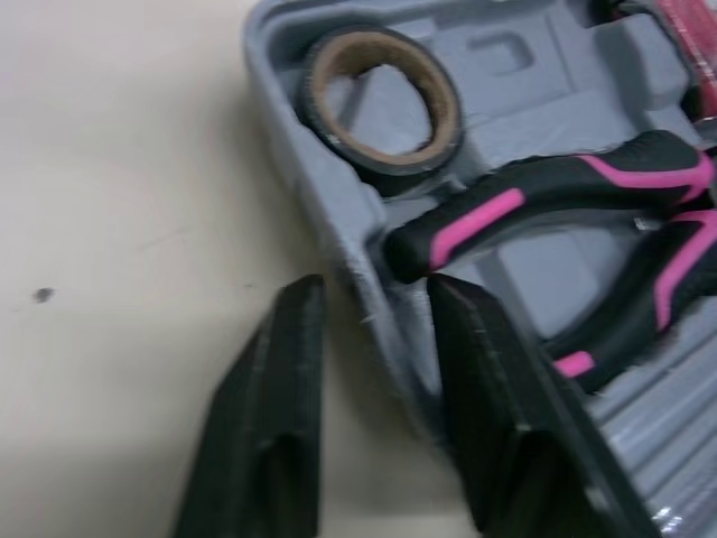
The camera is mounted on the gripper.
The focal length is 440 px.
width of the black tape roll in meters? Leave out the unit.
0.04
